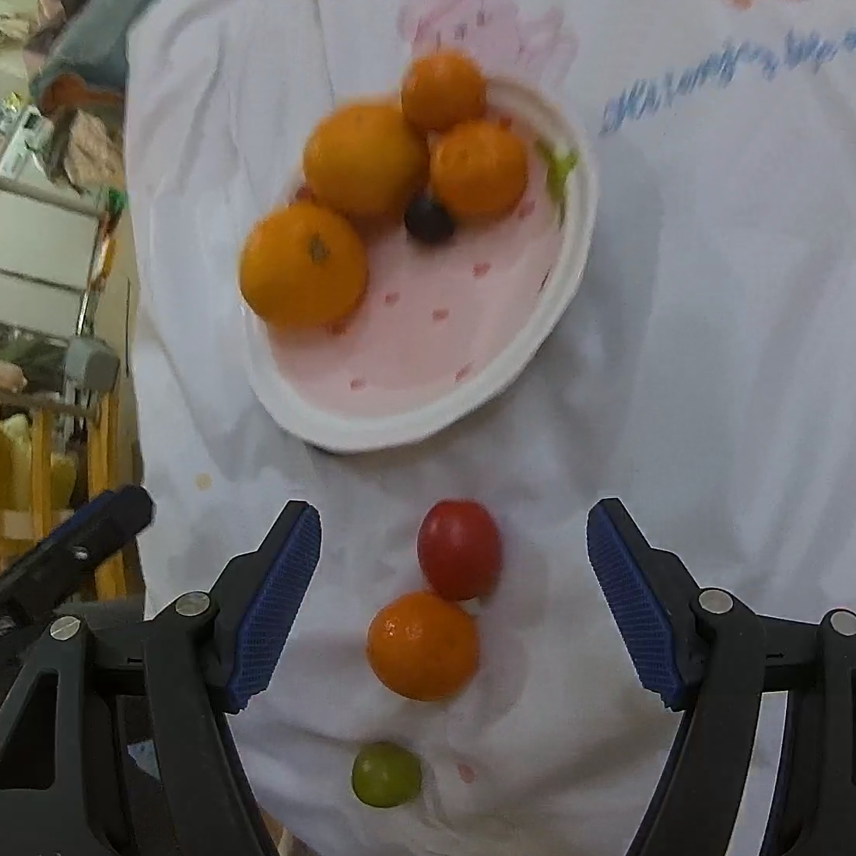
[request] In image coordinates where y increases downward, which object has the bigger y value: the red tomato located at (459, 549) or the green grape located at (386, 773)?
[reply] The green grape.
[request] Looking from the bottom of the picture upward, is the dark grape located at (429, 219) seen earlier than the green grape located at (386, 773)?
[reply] No.
